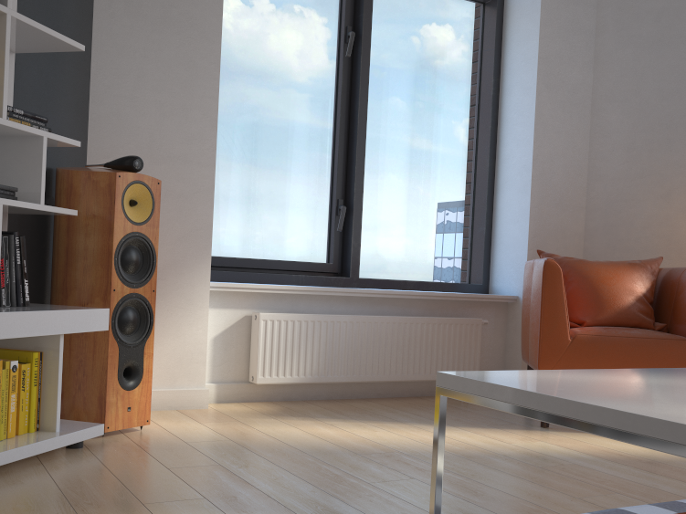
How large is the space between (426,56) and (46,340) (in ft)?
10.2

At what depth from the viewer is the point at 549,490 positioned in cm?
256

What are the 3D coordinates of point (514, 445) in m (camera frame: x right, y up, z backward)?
(0.71, -0.78, -3.29)

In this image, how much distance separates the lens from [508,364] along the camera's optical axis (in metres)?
4.87

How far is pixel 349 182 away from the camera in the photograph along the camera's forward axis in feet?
15.3

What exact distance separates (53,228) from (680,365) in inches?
110

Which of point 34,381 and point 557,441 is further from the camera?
point 557,441

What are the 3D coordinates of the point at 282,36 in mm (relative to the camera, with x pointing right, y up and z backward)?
(-332, 1215, -4548)

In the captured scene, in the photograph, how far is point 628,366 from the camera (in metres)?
3.68

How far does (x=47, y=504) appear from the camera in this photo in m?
2.17

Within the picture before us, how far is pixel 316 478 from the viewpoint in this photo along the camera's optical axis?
8.48 ft

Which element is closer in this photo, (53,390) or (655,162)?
(53,390)

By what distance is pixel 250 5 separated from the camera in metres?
4.46

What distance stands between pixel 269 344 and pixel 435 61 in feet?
7.00

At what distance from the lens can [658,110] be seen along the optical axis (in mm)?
4920

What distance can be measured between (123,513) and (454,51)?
3.79 meters

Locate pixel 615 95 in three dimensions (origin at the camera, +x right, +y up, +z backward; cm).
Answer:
(167, 99, -499)

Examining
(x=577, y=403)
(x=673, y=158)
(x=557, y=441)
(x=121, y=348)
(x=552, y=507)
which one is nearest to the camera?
(x=577, y=403)

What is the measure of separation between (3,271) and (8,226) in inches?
19.6

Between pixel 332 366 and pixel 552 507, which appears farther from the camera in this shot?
pixel 332 366

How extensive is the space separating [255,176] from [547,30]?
196 cm

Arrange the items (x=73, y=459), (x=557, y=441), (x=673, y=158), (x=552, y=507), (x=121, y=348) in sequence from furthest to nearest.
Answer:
(x=673, y=158), (x=557, y=441), (x=121, y=348), (x=73, y=459), (x=552, y=507)

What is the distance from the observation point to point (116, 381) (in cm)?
308
